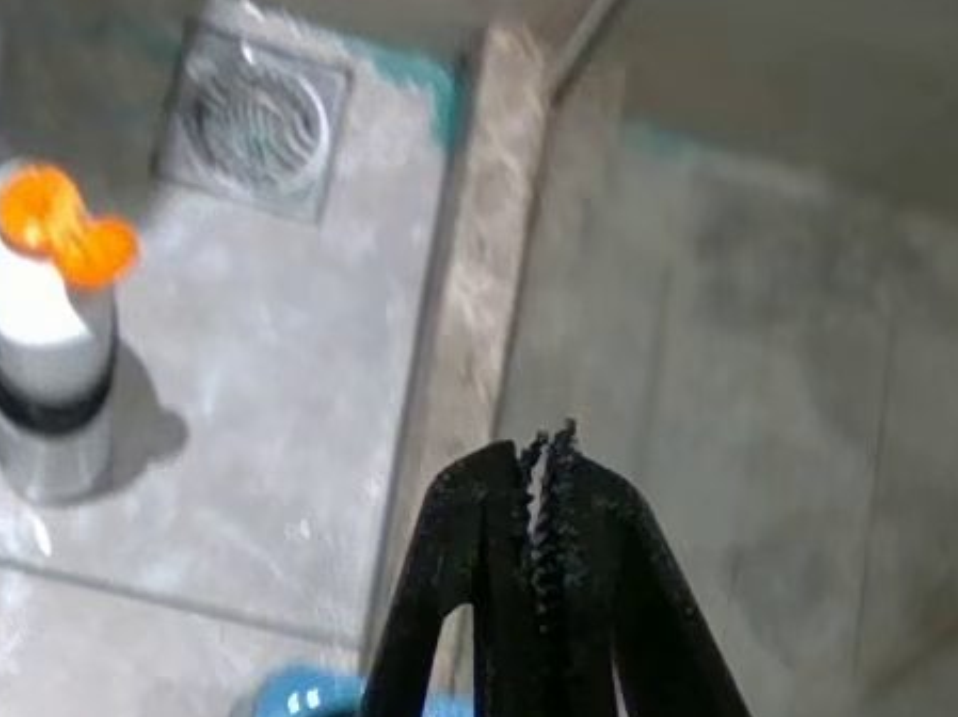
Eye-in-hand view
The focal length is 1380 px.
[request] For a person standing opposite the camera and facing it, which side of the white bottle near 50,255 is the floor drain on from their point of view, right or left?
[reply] left
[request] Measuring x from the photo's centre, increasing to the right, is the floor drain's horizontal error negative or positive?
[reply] negative
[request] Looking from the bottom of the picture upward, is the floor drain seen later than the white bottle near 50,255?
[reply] yes
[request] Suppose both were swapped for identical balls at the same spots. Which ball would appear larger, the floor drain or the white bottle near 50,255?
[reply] the white bottle
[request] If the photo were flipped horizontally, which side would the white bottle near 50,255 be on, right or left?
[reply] right
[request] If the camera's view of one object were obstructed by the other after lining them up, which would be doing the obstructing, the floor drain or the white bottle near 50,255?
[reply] the white bottle
